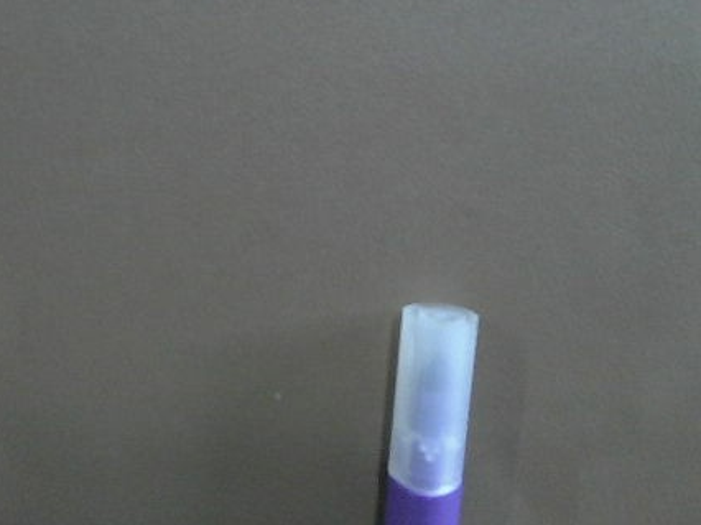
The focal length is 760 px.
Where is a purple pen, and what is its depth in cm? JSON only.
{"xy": [440, 333], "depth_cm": 15.4}
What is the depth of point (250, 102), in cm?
15.8
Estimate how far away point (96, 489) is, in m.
0.166
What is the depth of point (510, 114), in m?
0.159
